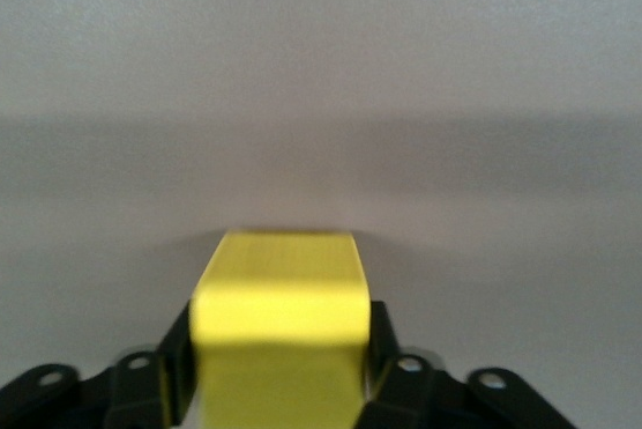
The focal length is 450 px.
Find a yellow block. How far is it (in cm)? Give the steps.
Location: (282, 302)
Endpoints: (192, 335), (368, 335)
Span in the image = 368 − 192 = 176 px
Actual span ≈ 5.0 cm
Depth = focal length × actual span / span in the image = 450 × 5.0 / 176 = 12.8 cm
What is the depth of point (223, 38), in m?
0.159
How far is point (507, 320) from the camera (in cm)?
18.9
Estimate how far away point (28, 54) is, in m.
0.160
